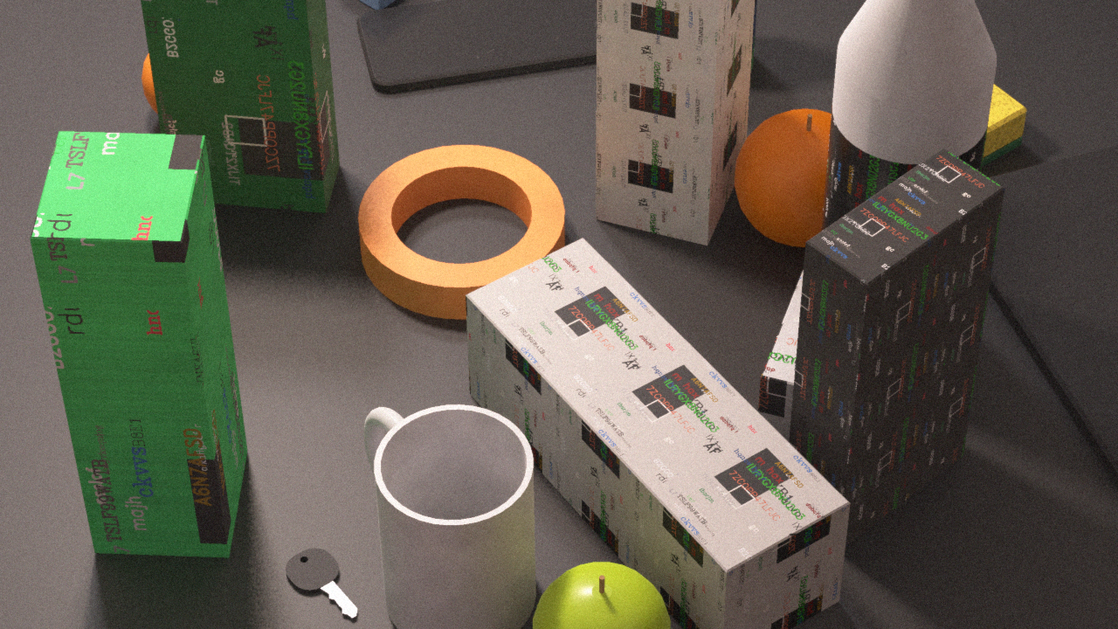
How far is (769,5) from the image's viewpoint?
159.4cm

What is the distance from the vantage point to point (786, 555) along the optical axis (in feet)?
4.007

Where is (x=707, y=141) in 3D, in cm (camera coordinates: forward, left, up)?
(139.6, -7.8, 9.0)

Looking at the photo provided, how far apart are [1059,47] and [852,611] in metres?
0.443

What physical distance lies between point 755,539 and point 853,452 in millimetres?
73

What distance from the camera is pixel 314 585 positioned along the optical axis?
128.5 centimetres

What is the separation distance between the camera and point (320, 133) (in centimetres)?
143.1

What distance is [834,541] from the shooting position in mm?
1240

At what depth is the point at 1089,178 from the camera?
146.9 centimetres

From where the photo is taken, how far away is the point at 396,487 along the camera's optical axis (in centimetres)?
125.5

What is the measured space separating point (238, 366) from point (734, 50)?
30.7cm

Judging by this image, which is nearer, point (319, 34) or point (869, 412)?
point (869, 412)

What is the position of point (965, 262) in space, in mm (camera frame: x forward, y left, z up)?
(1224, -187, 24)

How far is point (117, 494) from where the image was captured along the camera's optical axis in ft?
4.166

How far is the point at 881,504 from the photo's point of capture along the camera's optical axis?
4.282 ft

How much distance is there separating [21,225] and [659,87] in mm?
364

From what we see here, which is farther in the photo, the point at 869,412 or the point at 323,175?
the point at 323,175

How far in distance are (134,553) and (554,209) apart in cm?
30.1

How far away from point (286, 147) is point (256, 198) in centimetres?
4.5

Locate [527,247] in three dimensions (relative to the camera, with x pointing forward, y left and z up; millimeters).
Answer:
(1416, 16, 36)

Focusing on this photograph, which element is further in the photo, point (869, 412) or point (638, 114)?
point (638, 114)
